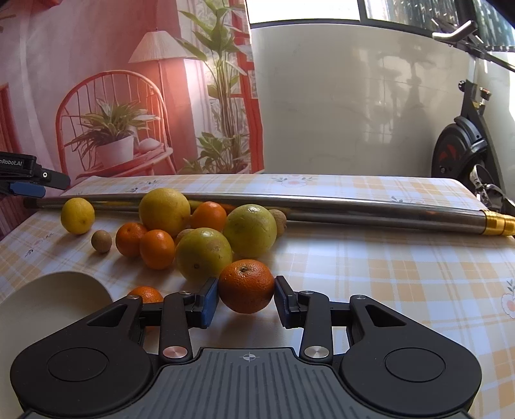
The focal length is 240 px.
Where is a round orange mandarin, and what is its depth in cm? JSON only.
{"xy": [246, 286], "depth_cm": 12.4}
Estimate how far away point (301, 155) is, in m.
1.272
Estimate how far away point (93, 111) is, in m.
0.588
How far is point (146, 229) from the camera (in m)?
0.239
